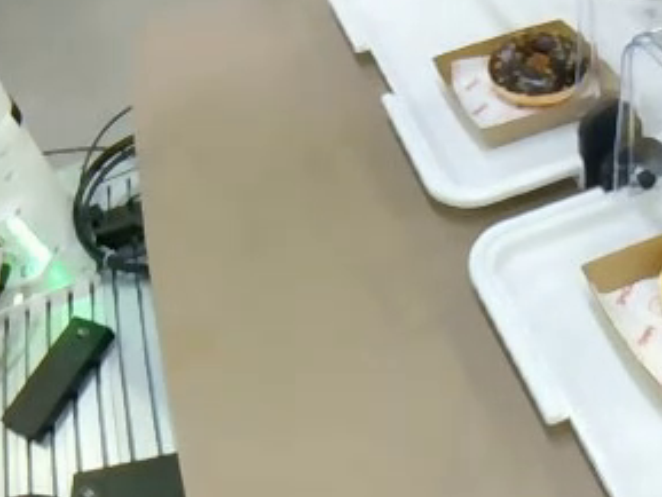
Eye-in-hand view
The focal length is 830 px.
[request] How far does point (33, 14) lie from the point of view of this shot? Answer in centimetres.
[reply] 325.3 centimetres
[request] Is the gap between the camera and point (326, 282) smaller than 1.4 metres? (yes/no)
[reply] yes
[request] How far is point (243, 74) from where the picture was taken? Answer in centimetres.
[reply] 93.2 centimetres
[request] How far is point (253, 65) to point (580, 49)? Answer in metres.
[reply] 0.372 metres
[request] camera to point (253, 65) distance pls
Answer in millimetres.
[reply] 938 millimetres
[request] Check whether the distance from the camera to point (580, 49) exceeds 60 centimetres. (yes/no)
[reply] yes
